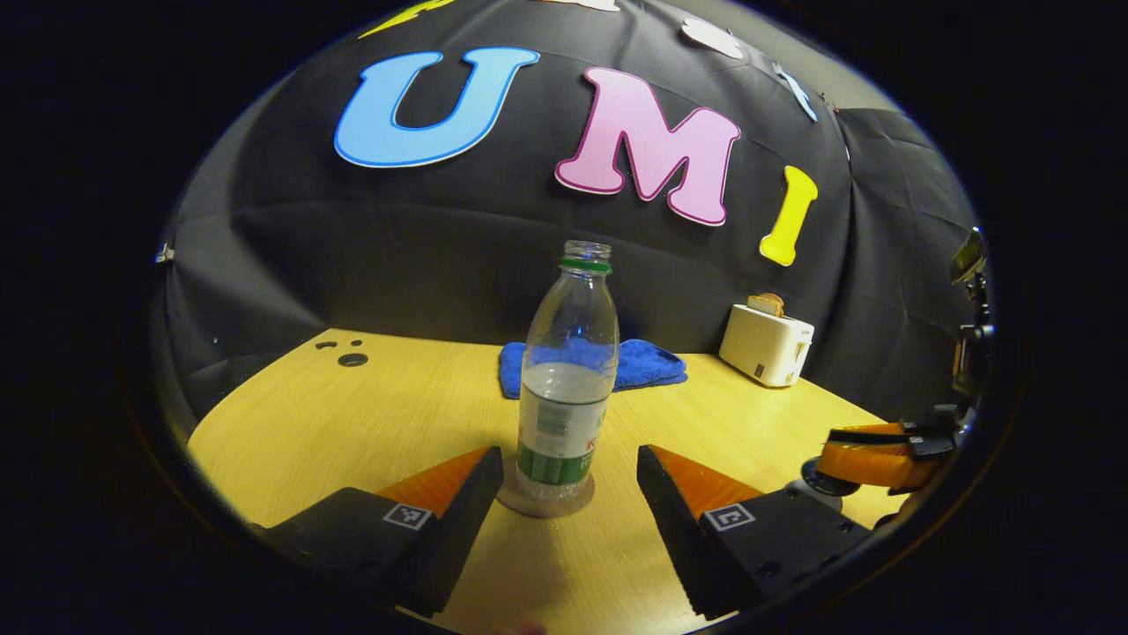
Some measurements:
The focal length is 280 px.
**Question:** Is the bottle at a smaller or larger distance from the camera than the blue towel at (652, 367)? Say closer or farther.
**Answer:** closer

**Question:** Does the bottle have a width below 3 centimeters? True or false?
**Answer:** false

